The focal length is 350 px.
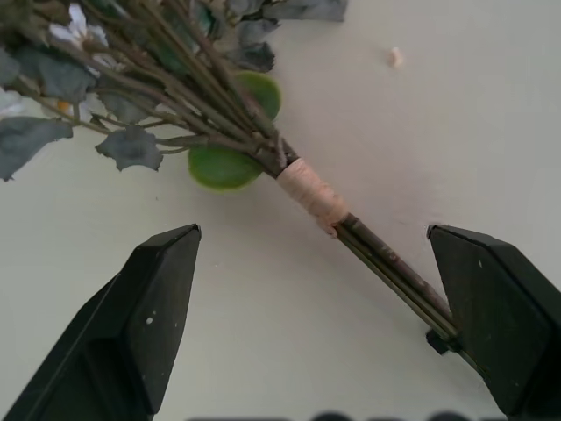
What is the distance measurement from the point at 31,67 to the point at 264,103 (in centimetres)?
8.3

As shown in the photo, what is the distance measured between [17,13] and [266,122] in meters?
0.090

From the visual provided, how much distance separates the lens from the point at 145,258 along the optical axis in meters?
0.074

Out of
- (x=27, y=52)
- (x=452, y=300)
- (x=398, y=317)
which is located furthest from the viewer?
(x=398, y=317)

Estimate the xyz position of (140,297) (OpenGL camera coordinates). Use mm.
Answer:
(-26, -16, -64)

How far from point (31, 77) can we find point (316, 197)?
11.0 cm

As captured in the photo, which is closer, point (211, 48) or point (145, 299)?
point (145, 299)

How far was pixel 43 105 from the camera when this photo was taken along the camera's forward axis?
0.423 ft

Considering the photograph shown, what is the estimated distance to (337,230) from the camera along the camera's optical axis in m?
0.129

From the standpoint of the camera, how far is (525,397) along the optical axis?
2.55 inches

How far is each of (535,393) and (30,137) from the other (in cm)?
17.0

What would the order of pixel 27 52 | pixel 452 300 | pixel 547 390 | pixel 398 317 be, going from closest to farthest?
pixel 547 390
pixel 452 300
pixel 27 52
pixel 398 317

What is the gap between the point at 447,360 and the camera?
140 millimetres

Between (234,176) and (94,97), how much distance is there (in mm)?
60

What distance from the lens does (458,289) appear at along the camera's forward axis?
8.9 centimetres

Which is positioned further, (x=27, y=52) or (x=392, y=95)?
(x=392, y=95)

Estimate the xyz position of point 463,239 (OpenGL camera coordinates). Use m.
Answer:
(0.046, -0.007, -0.086)

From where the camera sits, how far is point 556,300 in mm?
61

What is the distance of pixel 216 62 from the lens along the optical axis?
4.93 inches

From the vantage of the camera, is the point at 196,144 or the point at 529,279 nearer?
the point at 529,279

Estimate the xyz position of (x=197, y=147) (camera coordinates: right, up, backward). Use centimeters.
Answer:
(-3.2, 2.5, -13.4)

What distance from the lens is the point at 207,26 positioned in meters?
0.140

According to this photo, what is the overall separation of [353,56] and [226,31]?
0.181 feet
